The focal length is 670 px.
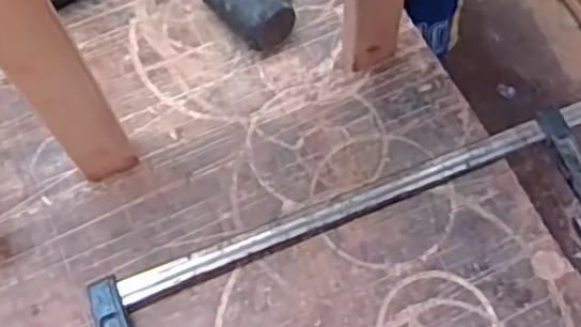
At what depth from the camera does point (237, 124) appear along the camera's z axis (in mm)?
746

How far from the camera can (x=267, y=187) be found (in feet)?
2.33

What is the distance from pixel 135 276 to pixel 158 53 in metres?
0.27

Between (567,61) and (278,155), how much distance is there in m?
1.24

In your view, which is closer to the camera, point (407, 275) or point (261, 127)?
point (407, 275)

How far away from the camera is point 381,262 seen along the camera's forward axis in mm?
670

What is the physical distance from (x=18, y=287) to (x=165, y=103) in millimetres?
246

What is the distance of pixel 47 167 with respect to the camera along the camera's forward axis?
731mm

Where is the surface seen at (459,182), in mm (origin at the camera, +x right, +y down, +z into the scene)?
(180, 20, 705)

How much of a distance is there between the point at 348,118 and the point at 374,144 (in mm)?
44

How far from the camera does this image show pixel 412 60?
76.8 centimetres

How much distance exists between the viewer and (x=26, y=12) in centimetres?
48.3

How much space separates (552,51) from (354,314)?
1.31 metres

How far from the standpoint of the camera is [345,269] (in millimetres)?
671

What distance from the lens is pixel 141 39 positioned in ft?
2.62

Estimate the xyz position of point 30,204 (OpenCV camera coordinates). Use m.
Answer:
(-0.273, 0.044, 0.713)

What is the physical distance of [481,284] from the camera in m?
0.66

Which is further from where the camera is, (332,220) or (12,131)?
(12,131)

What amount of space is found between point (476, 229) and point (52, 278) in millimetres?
434

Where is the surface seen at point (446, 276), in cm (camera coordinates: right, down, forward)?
(15.6, 11.2, 66.1)

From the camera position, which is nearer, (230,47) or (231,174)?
(231,174)
